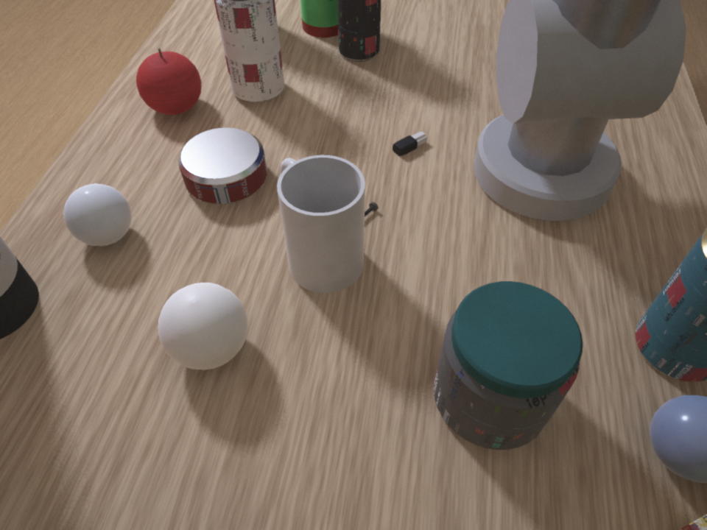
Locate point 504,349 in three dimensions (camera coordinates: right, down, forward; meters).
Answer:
(0.094, 0.052, 0.346)

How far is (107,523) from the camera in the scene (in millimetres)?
374

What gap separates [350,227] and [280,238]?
11.5cm

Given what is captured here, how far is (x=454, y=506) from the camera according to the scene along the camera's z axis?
0.379m

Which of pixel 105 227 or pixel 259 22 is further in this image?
pixel 259 22

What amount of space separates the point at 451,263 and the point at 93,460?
32.9cm

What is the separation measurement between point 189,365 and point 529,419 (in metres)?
0.241

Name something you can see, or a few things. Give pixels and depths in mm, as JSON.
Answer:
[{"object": "plug", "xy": [409, 143], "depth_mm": 599}]

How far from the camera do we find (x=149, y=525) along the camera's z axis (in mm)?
372

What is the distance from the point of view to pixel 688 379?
0.429 metres

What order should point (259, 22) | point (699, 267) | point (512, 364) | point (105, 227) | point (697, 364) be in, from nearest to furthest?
1. point (512, 364)
2. point (699, 267)
3. point (697, 364)
4. point (105, 227)
5. point (259, 22)

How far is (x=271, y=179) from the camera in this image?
583 millimetres

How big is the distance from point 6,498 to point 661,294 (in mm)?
491

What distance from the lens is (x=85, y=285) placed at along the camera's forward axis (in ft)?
1.633

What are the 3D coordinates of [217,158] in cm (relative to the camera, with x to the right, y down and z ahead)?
(-13.4, -10.5, 55.0)

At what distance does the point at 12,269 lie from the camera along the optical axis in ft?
1.480

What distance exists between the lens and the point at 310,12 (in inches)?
28.93

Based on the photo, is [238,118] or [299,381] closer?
[299,381]
